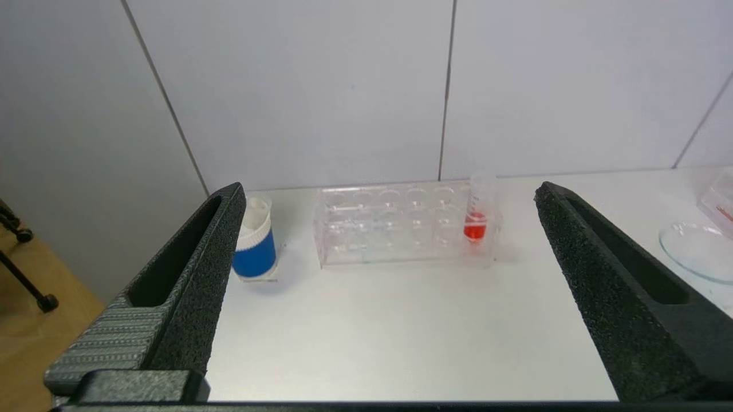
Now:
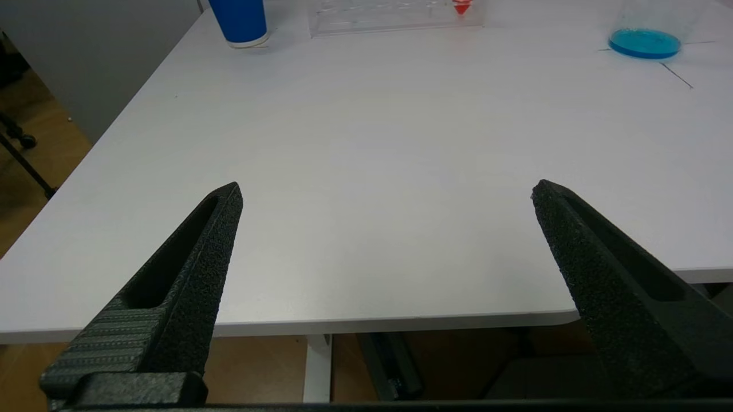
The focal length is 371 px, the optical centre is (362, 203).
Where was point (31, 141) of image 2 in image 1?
[28, 235]
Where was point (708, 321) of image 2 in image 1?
on the gripper
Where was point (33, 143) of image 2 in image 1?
[29, 237]
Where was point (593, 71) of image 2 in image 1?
hidden
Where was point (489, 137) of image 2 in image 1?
out of view
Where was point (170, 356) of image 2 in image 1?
on the gripper
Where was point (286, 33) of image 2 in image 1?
[296, 262]
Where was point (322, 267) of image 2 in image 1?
out of view
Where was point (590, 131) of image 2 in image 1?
out of view
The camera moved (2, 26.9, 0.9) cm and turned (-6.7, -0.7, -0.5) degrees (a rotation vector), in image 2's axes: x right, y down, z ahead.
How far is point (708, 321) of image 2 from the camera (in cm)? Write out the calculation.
In image 1: it moves with the camera, so can't triangulate
Depth by eye ≈ 6.8 cm
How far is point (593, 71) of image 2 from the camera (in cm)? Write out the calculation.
In image 1: hidden, so can't triangulate
Depth by eye ≈ 40.1 cm
